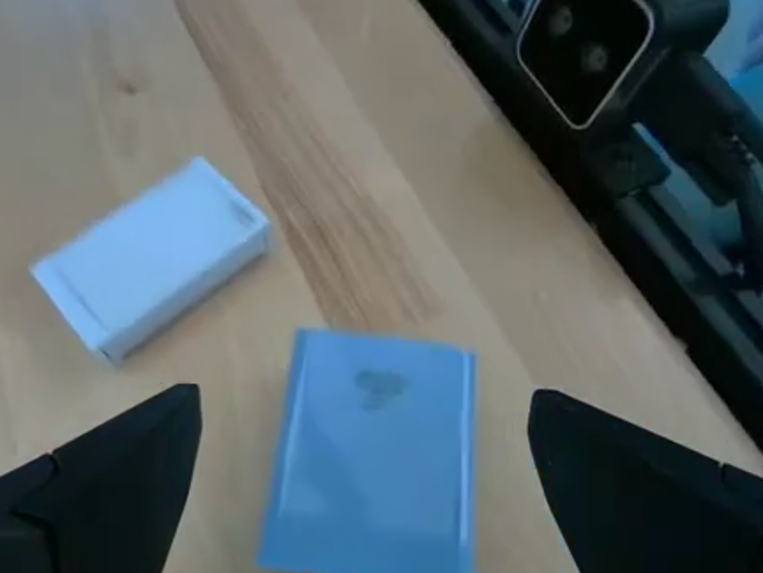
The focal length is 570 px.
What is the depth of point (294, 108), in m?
0.21
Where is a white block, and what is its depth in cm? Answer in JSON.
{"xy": [151, 255], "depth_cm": 16.3}
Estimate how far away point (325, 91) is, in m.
0.22
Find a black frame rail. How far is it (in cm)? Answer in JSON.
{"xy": [657, 253], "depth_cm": 17.8}
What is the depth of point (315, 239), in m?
0.18
